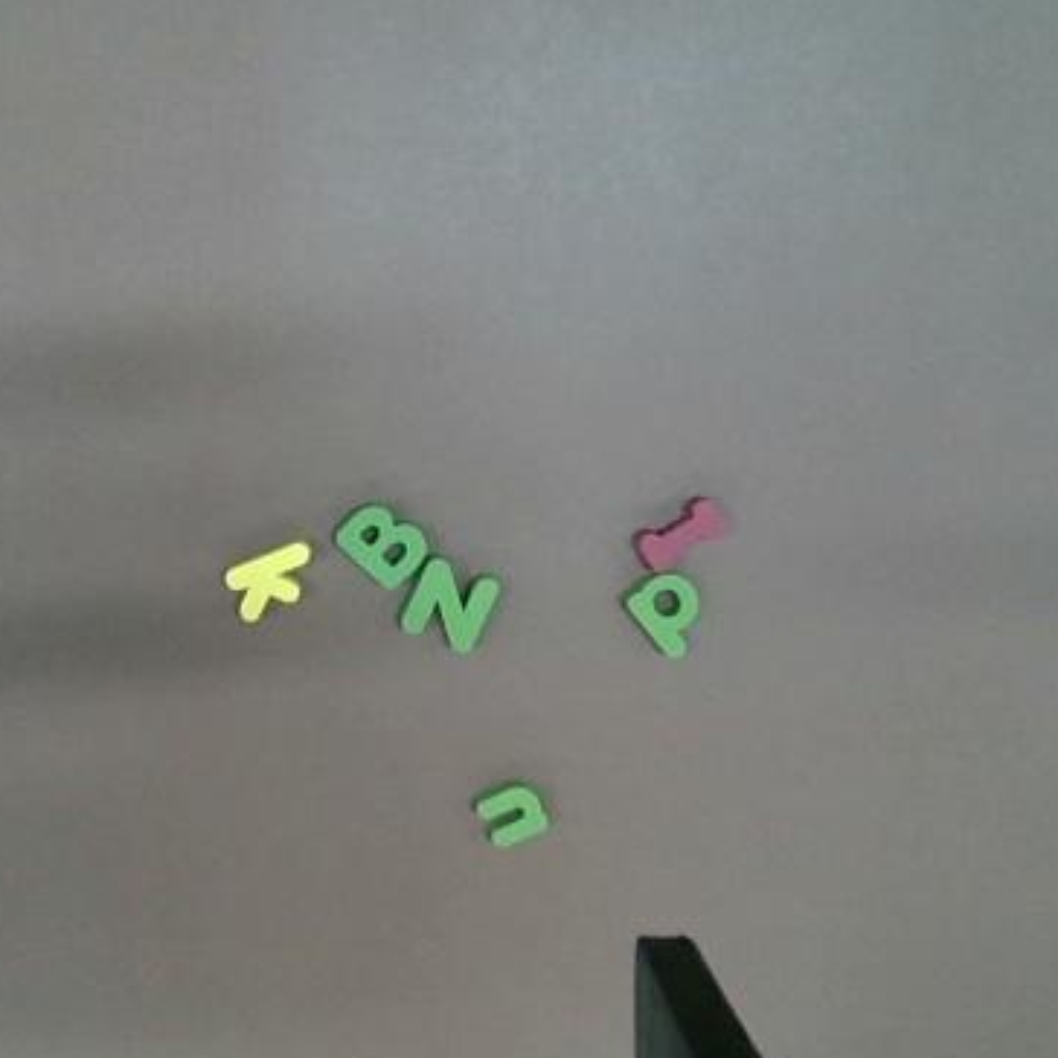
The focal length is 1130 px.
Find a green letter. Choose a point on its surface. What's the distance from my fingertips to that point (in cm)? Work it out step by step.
Where the fingertips would meet: at (307, 957), depth ≈ 16.4 cm
Green letter: at (437, 594), depth ≈ 43.0 cm
Ahead = object depth − fingertip depth = 43.0 − 16.4 = 26.6 cm
Right of the fingertips ≈ 3.2 cm
Down from the fingertips ≈ -4.2 cm
Distance = √(ahead² + right² + down²) = √(26.6² + 3.2² + (-4.2)²) = 27.1 cm
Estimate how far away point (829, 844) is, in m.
0.47
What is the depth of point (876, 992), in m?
0.49
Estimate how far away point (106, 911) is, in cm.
46.9
